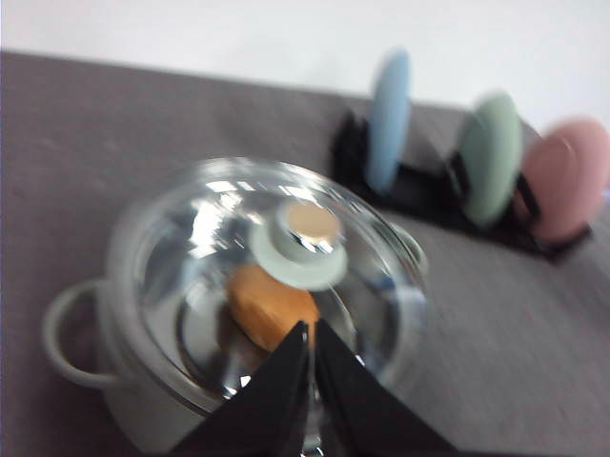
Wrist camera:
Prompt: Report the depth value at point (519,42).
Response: 94 centimeters

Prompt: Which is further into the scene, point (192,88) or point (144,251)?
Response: point (192,88)

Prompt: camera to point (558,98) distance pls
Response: 112 centimeters

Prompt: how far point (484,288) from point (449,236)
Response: 10 centimeters

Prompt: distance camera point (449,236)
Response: 68 centimeters

